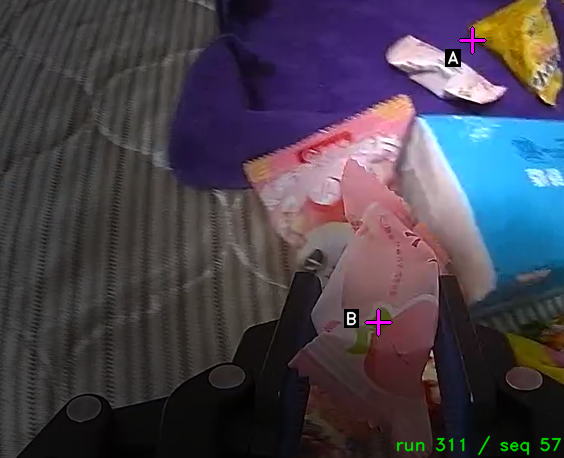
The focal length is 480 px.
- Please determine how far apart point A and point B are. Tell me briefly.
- Somewhere around 317 millimeters.
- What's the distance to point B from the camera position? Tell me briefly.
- The camera is 109 millimeters from point B.
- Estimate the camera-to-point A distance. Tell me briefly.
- Somewhere near 340 millimeters.
